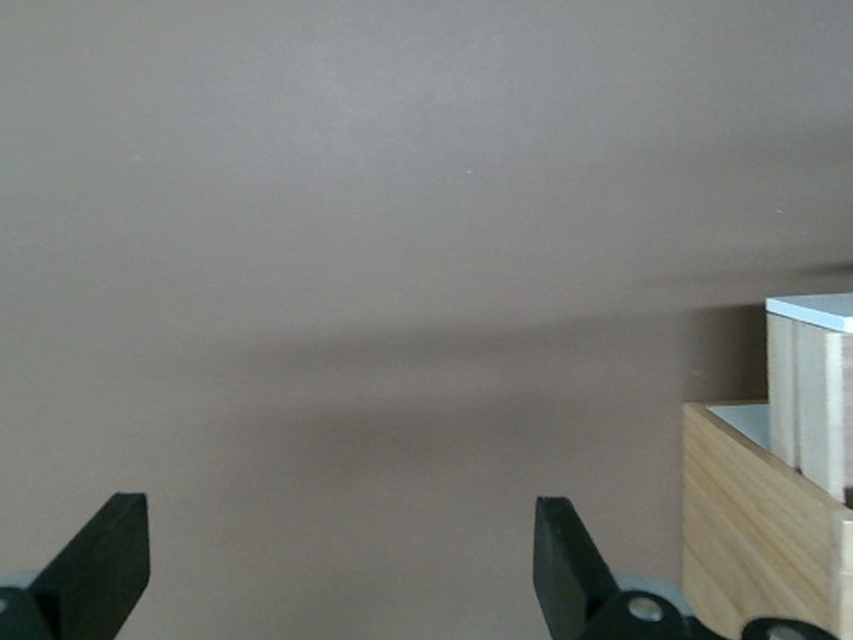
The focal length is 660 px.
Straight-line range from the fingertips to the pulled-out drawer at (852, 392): thirty-four centimetres.
